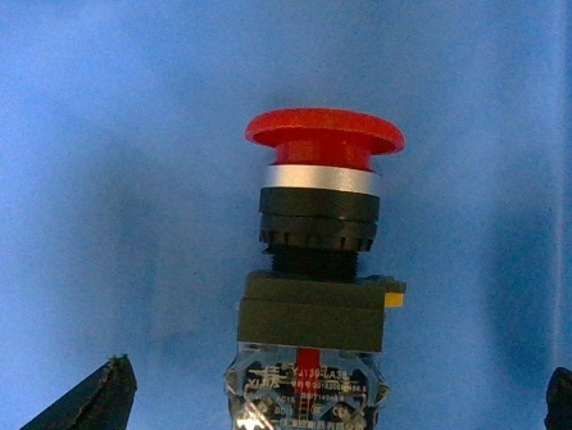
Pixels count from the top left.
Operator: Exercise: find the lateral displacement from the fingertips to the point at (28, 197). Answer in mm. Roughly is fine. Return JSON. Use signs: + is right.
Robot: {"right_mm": -82}
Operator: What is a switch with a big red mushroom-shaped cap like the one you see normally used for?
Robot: It is normally pressed to stop a machine quickly in an emergency.
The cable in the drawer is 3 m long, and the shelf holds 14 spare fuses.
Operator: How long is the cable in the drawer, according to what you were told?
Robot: 3 m
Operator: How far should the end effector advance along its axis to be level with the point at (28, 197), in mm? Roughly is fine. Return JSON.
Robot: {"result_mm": 57}
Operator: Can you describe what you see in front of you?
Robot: A push-button switch with a red mushroom-shaped cap, a silver ring and a black body lies on a blue surface. Its lower part is a clear-covered block with printed white text. Dark gripper tips show at the bottom left and bottom right corners.
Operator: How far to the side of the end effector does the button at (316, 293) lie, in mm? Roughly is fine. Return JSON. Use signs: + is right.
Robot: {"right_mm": -2}
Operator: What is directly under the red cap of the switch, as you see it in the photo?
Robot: A silver ring
